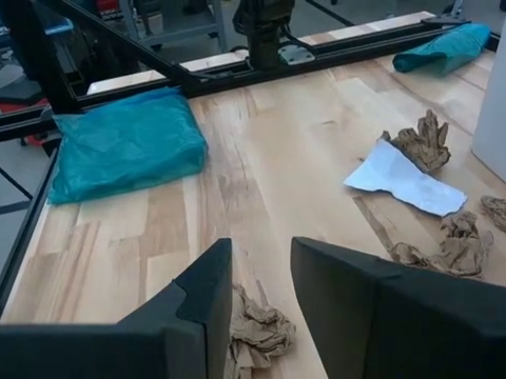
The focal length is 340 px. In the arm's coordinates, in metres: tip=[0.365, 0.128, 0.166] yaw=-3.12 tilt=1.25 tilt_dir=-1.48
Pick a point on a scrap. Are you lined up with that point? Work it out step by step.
Scrap: at (258, 328)
Going straight down, the gripper lands: below the picture
Error right in the picture ≈ -0.020 m
Error up in the picture ≈ 0.057 m
Picture right, in the arm's axes = (cos(yaw), sin(yaw)) = (cos(-3.12), sin(-3.12)) = (-1.000, -0.022)
Picture up, in the arm's axes = (-sin(yaw), cos(yaw)) = (0.022, -1.000)
Move = error right × picture right + error up × picture up = -0.020 × (-1.000, -0.022) + 0.057 × (0.022, -1.000) = (0.021, -0.057) m
Goal = tip + move = (0.365, 0.128) + (0.021, -0.057) = (0.386, 0.071) m
Distance to move = √(0.021² + (-0.057)²) = 0.061 m
Lined up (within 0.02 m)? 0.061 ≥ 0.02, so no
